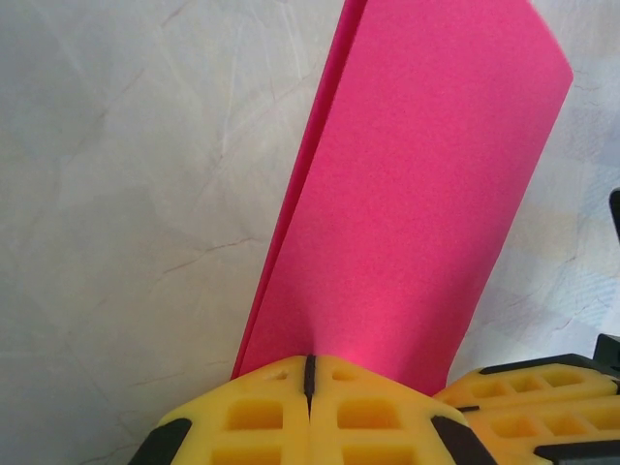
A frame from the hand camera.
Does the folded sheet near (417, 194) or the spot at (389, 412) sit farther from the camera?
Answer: folded sheet near (417, 194)
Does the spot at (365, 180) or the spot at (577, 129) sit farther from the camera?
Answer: spot at (577, 129)
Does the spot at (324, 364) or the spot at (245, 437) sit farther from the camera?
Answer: spot at (324, 364)
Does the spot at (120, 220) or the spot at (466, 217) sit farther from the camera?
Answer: spot at (466, 217)
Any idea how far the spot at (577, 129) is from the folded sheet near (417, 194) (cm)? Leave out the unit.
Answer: 8.4
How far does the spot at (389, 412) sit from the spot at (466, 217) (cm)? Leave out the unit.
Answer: 6.1
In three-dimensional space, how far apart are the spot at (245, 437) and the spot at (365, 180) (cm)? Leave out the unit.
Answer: 5.2
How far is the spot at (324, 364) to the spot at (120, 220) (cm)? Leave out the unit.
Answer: 5.2
